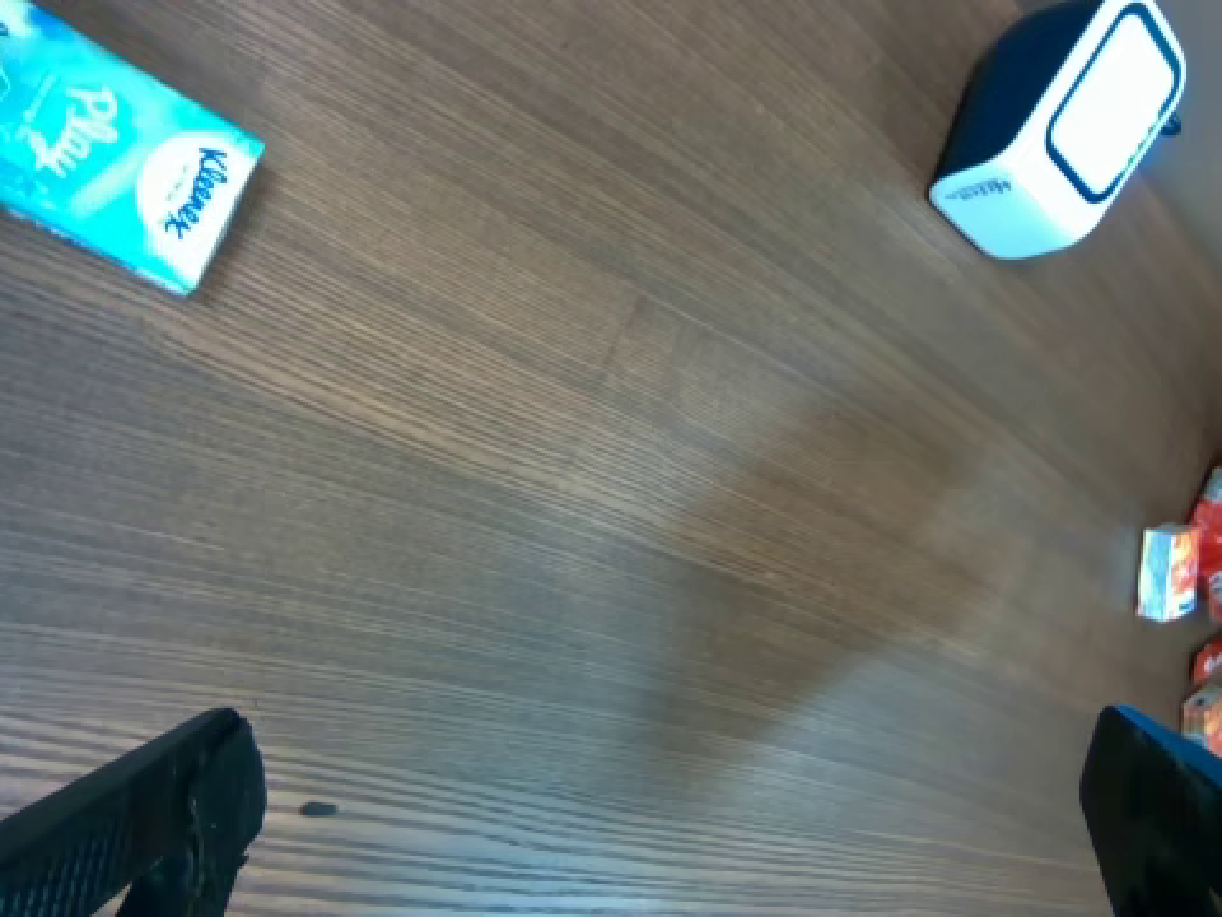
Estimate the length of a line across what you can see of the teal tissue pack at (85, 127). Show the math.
Real size ≈ 5.0 cm
Endpoints: (39, 222), (119, 60)
Size in pixels = √((119 − 39)² + (222 − 60)²) = 181 px
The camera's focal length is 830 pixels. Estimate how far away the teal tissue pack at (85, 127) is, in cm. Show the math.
Distance from the camera = focal length × real size / size in pixels = 830 × 5.0 / 181 = 22.9 cm
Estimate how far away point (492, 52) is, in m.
0.315
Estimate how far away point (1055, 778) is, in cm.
63.3
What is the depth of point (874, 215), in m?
0.444
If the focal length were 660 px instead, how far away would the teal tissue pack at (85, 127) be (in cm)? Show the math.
Distance from the camera = focal length × real size / size in pixels = 660 × 5.0 / 181 = 18.2 cm
